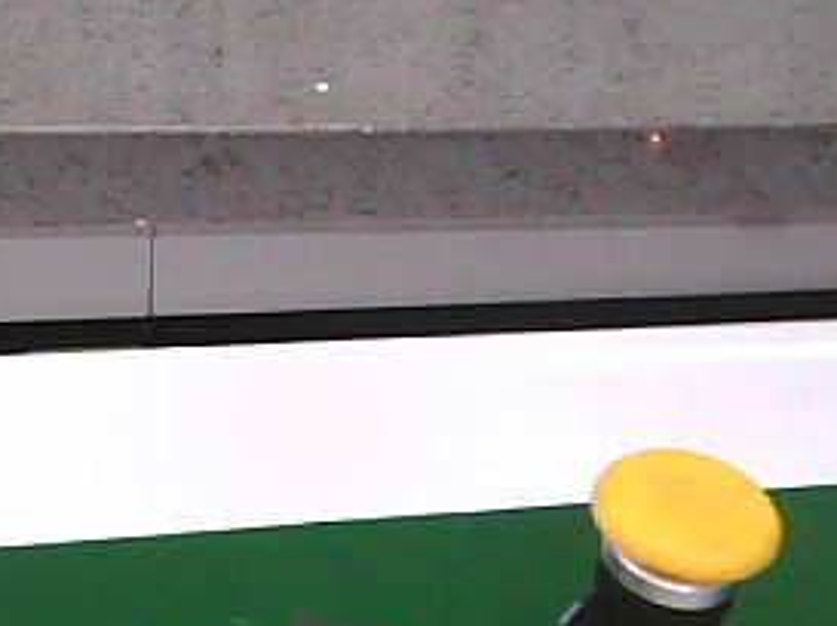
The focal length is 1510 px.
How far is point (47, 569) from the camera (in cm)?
38.9
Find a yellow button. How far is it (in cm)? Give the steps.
Location: (685, 513)
Opposite edges: (605, 475), (775, 560)
Span in pixels = √((775 − 605)² + (560 − 475)²) = 190 px
True span ≈ 3.8 cm
Distance = focal length × true span / span in pixels = 1510 × 3.8 / 190 = 30.2 cm
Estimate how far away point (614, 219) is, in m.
0.59
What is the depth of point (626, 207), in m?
0.58
